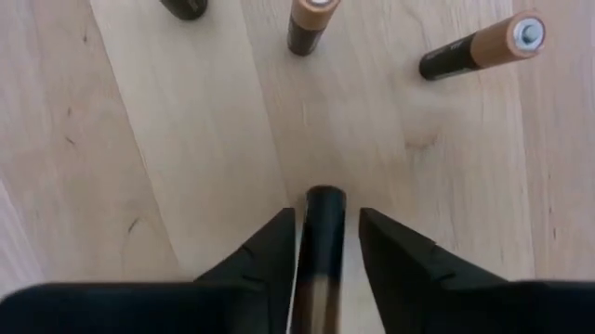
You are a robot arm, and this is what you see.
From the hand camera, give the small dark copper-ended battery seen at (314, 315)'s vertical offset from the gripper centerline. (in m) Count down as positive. +0.016
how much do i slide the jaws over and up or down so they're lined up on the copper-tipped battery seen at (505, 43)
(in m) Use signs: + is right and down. [+0.035, -0.059]
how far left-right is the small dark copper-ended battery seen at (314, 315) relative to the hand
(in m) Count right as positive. -0.006
